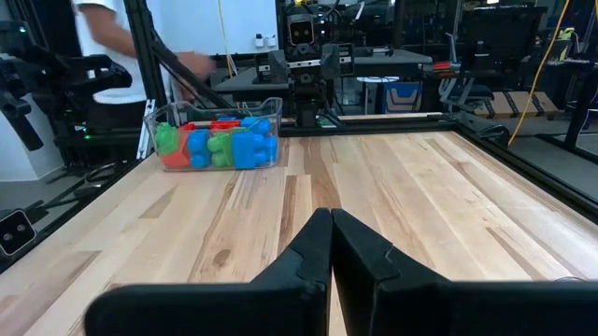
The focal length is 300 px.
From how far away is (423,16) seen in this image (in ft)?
12.171

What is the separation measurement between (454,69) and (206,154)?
2293 mm

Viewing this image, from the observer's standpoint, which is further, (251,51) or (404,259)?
(251,51)

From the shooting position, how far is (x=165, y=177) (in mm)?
577

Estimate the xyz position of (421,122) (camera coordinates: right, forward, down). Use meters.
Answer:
(0.312, 0.806, -0.121)

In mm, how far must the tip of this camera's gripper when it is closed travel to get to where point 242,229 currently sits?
329

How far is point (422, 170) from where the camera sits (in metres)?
0.564

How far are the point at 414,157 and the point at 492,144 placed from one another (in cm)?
17.5

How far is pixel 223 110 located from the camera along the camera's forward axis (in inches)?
28.54

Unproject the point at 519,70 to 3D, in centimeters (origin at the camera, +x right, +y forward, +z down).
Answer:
(160.3, 223.1, -72.8)

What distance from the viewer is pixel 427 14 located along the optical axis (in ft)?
12.137

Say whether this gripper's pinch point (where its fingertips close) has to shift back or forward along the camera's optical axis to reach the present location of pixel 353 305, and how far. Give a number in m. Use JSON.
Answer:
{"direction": "back", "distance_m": 0.034}

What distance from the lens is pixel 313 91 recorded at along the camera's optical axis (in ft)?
2.359

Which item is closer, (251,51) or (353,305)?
(353,305)

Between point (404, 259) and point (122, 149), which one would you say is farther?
point (122, 149)

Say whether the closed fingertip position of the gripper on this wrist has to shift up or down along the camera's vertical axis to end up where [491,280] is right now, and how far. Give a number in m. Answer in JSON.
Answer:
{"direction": "down", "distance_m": 0.099}

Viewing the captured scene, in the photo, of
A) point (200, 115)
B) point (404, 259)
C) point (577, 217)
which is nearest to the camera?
point (404, 259)

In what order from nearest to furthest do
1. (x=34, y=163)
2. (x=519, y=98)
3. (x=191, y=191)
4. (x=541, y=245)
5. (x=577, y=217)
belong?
(x=541, y=245) → (x=577, y=217) → (x=191, y=191) → (x=34, y=163) → (x=519, y=98)

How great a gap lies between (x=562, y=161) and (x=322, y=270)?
346.3 cm

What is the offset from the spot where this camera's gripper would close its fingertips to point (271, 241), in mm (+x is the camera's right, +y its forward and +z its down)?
(-53, 279, 76)

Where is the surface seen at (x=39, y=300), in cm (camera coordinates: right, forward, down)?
(-27.6, 31.1, 13.8)

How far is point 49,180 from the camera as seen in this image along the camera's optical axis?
8.962ft

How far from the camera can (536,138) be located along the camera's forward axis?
3.223m

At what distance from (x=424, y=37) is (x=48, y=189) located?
4.333m

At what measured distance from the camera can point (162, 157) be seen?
591 mm

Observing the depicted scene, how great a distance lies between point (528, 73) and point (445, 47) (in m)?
1.745

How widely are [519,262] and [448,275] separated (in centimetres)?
8.8
